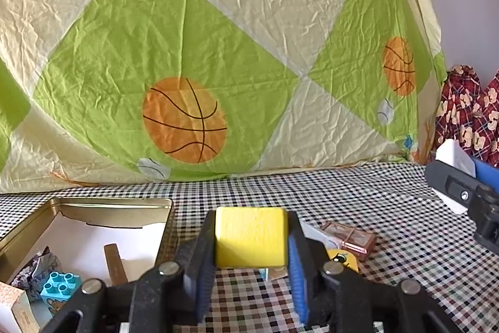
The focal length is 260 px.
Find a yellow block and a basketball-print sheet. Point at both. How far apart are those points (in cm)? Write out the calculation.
Yellow block: at (249, 235), depth ≈ 10.0 cm
Basketball-print sheet: at (118, 27), depth ≈ 37.3 cm
Gap across the image ≈ 34.5 cm
Depth gap = 37.3 − 10.0 = 27.3 cm
Straight-line distance = √(gap across the image² + depth gap²) = √(34.5² + 27.3²) = 44.0 cm
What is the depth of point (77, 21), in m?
0.342
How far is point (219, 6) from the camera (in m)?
0.423
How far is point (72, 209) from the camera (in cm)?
30.4
